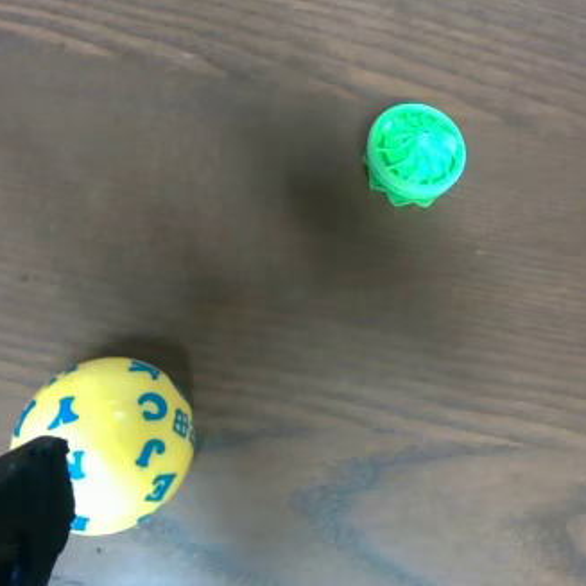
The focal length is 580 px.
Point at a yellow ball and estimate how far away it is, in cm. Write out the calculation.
Location: (112, 405)
Opposite edges: (62, 373), (159, 504)
Apparent size = sqrt((159 - 62)**2 + (504 - 373)**2) = 163 px
Physical size ~ 6.0 cm
Depth = focal length * physical size / apparent size = 580 * 6.0 / 163 = 21.3 cm
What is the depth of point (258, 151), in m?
0.310
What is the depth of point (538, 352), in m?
0.302
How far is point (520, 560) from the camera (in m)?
0.270
